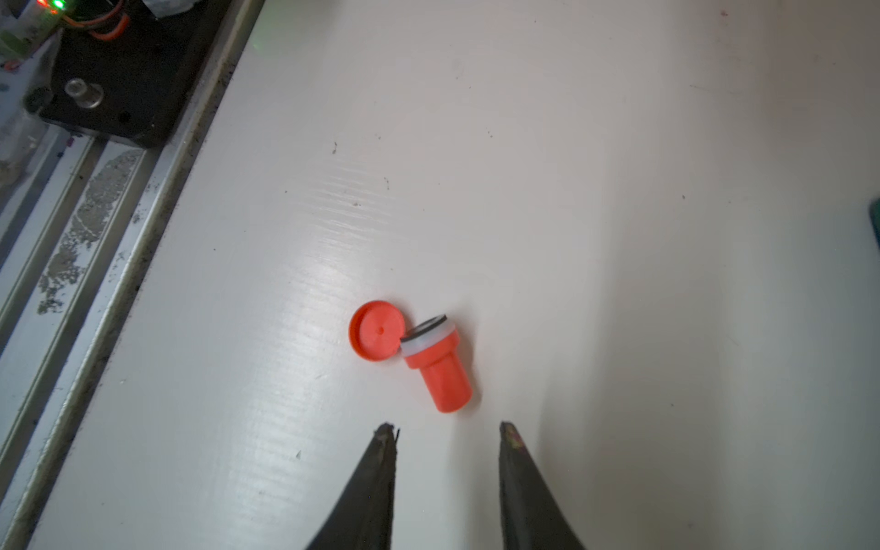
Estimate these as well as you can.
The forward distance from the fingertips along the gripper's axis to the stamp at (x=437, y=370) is 38 mm.
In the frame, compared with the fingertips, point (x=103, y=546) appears lower.
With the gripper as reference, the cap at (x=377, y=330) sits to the left.
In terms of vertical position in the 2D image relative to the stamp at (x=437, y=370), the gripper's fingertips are further down.
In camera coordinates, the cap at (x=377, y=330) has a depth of 147 mm.
